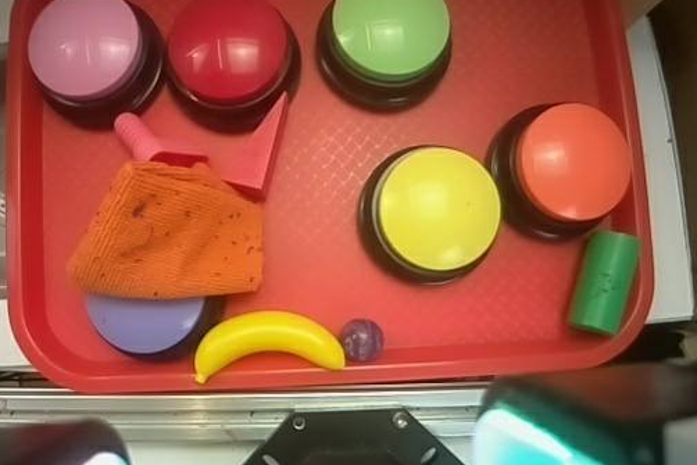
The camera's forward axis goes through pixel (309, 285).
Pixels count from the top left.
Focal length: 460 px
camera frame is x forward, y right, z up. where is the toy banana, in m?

(0.268, -0.024, -0.034)

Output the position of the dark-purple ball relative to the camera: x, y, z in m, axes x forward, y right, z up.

(0.270, 0.032, -0.031)

